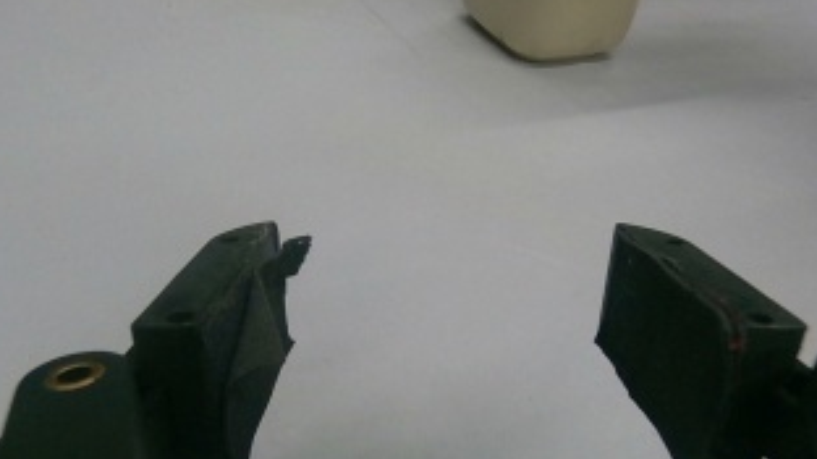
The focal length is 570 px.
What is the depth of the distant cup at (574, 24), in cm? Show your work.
Physical size ~ 8.5 cm
Edges: (477, 24), (629, 24)
Size in pixels = 629 - 477 = 152 px
Distance from the camera = focal length * physical size / size in pixels = 570 * 8.5 / 152 = 31.9 cm
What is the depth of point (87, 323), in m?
0.159
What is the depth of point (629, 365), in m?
0.101
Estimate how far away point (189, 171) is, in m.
0.210
